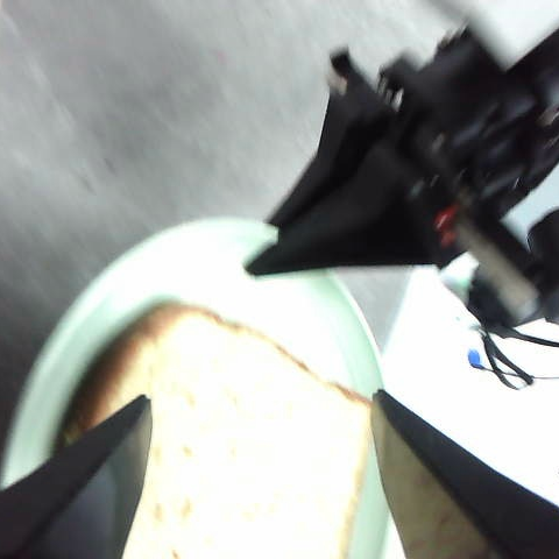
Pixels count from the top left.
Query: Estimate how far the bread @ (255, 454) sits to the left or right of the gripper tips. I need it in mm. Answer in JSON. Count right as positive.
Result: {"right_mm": -4}
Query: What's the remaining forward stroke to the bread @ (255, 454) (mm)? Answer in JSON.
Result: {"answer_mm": 58}
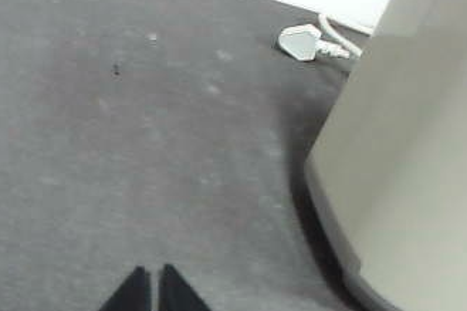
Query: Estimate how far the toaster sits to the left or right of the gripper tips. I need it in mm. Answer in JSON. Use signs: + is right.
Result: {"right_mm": 129}
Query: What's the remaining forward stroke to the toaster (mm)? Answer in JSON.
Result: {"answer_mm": 149}
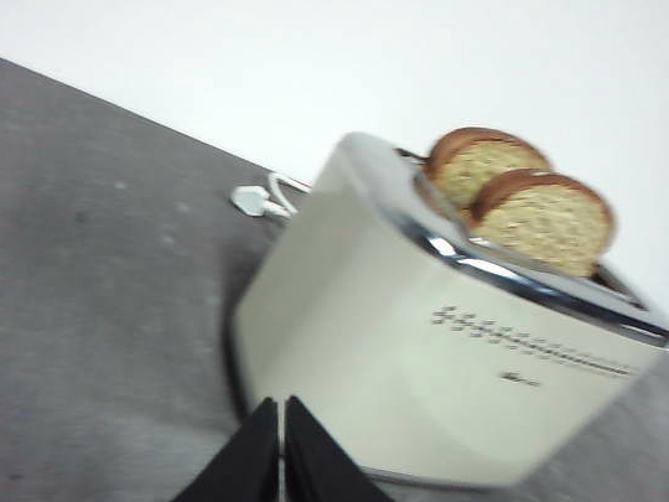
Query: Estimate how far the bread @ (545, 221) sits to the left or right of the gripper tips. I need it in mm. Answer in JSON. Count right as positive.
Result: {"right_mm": 156}
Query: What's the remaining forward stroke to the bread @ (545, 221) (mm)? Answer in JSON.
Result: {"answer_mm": 222}
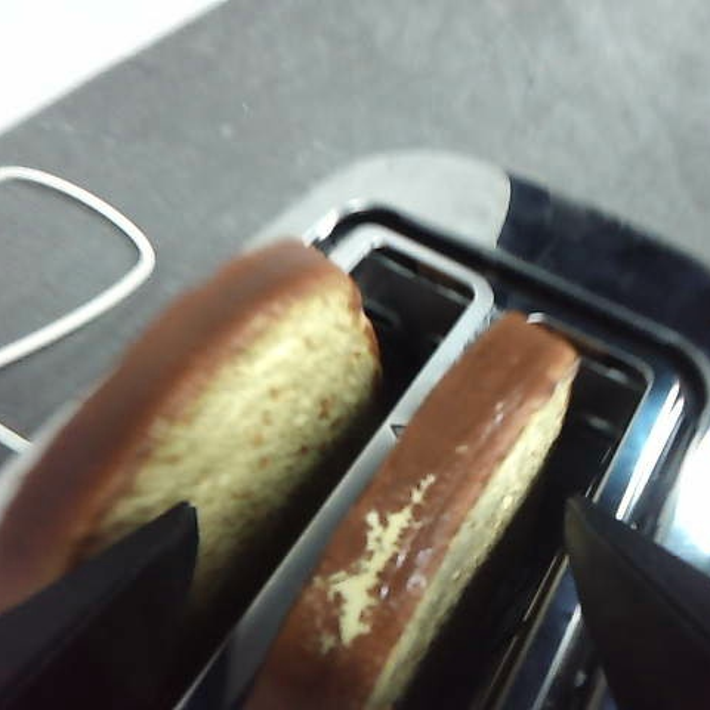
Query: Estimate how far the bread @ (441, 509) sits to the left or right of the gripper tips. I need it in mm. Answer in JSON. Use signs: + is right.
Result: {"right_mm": 9}
